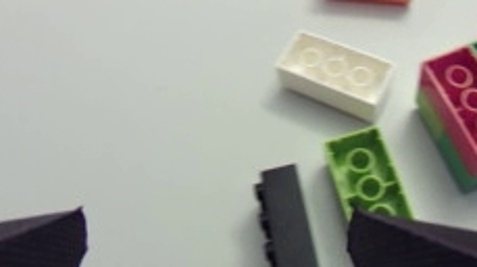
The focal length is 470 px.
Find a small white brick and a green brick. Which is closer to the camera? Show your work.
Small white brick: at (330, 71), depth ≈ 27.1 cm
Green brick: at (367, 184), depth ≈ 22.5 cm
Depths: 22.5 < 27.1
Answer: green brick
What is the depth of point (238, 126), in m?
0.283
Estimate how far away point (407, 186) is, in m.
0.237
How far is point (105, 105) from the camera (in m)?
0.317
